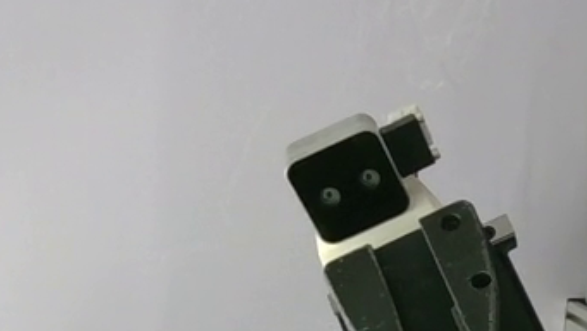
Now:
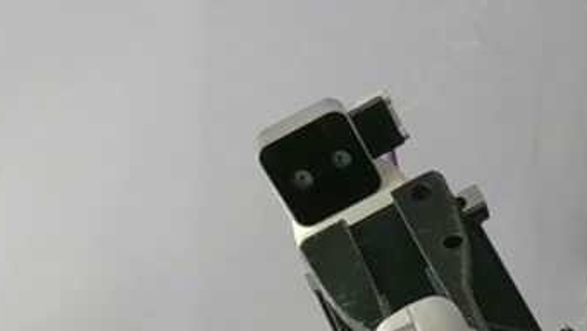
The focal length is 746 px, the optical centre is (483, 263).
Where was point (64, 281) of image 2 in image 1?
out of view
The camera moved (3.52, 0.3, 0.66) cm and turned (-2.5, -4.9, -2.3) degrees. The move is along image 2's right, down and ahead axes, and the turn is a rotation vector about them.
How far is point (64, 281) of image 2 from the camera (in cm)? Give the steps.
Same point in image 1: out of view, so can't triangulate
Depth ≈ 66.6 cm
